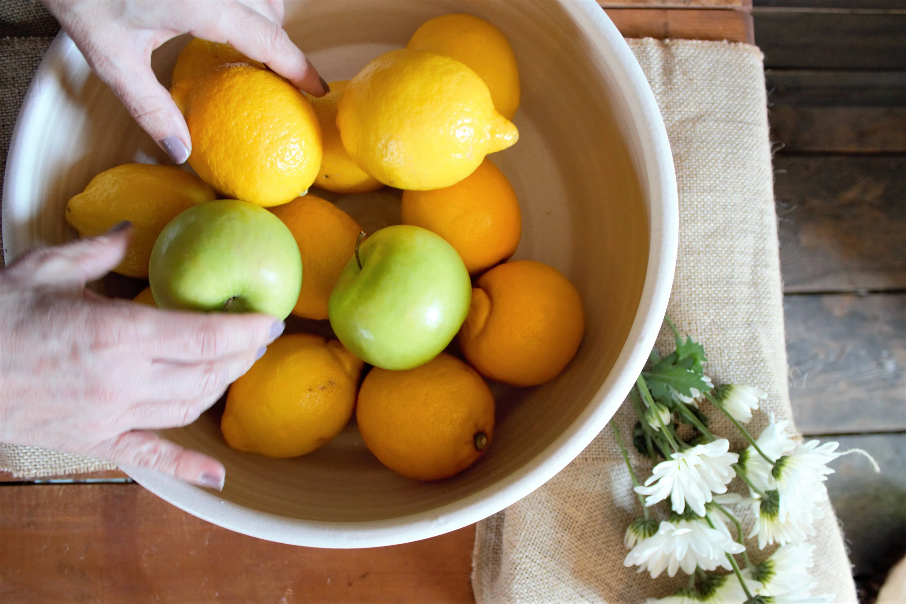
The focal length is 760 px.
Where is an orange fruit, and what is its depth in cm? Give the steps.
Pixel: (250, 134)
Edges: (192, 78), (306, 188)
Size in the image = sqrt((306 - 192)^2 + (188 - 78)^2) = 158 px
Real size: about 8.4 cm
Depth = focal length * real size / size in the image = 760 * 8.4 / 158 = 40.4 cm
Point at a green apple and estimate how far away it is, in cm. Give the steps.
Pixel: (225, 261)
Edges: (151, 257), (300, 264)
Size in the image = sqrt((300 - 151)^2 + (264 - 257)^2) = 149 px
Real size: about 7.4 cm
Depth = focal length * real size / size in the image = 760 * 7.4 / 149 = 37.7 cm
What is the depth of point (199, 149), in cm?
40.6
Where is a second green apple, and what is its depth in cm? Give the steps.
Pixel: (400, 297)
Edges: (357, 355), (444, 241)
Size in the image = sqrt((444 - 357)^2 + (355 - 241)^2) = 143 px
Real size: about 7.6 cm
Depth = focal length * real size / size in the image = 760 * 7.6 / 143 = 40.4 cm
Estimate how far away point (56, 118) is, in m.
0.416
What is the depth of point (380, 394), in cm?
42.7
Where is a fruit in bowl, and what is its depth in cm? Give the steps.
Pixel: (419, 120)
Edges: (338, 109), (517, 134)
Size in the image = sqrt((517 - 338)^2 + (134 - 109)^2) = 181 px
Real size: about 9.5 cm
Depth = focal length * real size / size in the image = 760 * 9.5 / 181 = 39.9 cm
